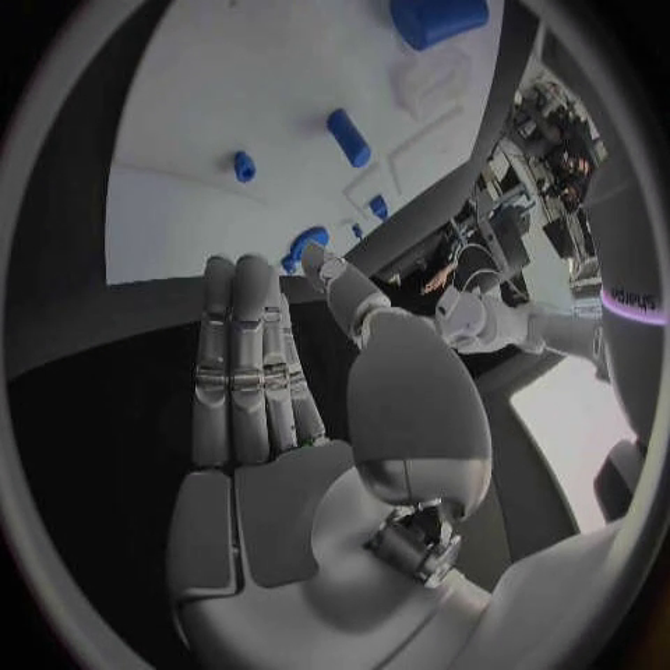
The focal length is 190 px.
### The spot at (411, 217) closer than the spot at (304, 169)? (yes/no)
No

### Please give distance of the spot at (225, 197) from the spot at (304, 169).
About 7.4 centimeters, straight-line.

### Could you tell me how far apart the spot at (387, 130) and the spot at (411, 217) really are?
Roughly 31.5 centimeters.

